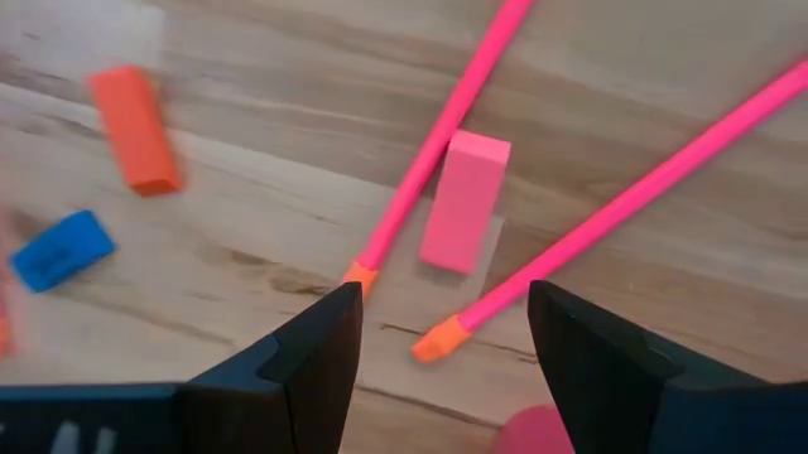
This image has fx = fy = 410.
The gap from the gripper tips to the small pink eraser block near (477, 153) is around 2.1 inches.
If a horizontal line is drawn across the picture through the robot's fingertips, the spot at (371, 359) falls below it.
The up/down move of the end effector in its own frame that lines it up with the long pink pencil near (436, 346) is 1.8 inches down.
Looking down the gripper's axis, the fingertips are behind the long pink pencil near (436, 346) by 1.6 inches.
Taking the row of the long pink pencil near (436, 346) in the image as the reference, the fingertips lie above it.
